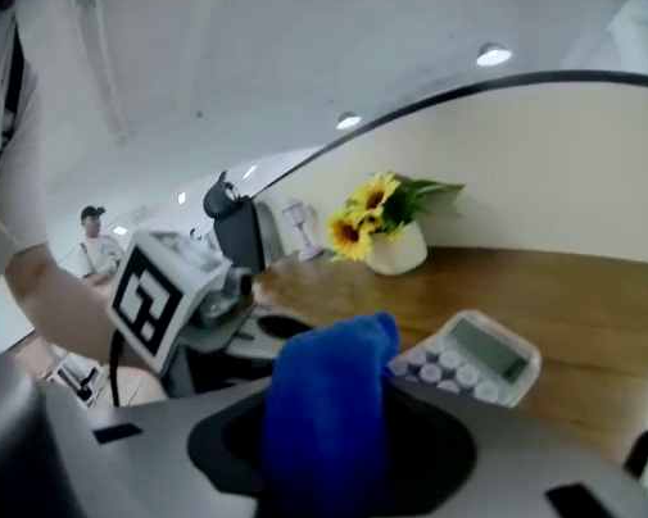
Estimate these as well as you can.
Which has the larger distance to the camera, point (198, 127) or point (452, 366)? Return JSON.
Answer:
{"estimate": "point (198, 127)"}
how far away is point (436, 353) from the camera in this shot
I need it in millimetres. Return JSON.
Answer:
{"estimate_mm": 137}
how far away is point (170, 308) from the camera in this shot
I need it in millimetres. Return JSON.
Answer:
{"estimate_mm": 91}
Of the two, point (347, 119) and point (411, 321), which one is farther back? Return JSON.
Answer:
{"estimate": "point (347, 119)"}
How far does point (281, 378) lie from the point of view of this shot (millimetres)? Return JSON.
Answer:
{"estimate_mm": 62}
